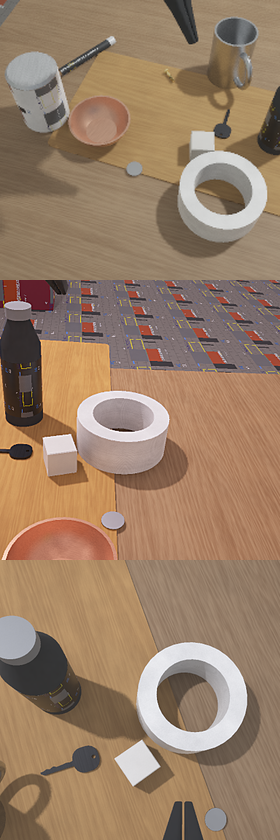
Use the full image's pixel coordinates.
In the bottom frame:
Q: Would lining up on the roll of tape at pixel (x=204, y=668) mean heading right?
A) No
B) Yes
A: B
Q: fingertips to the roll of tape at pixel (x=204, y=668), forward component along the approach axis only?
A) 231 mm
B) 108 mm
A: A
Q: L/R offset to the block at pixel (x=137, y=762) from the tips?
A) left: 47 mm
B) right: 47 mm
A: A
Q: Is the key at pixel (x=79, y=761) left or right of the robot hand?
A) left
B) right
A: A
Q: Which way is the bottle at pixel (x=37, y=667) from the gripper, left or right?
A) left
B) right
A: A
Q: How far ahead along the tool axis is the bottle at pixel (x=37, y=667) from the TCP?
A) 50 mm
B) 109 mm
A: B
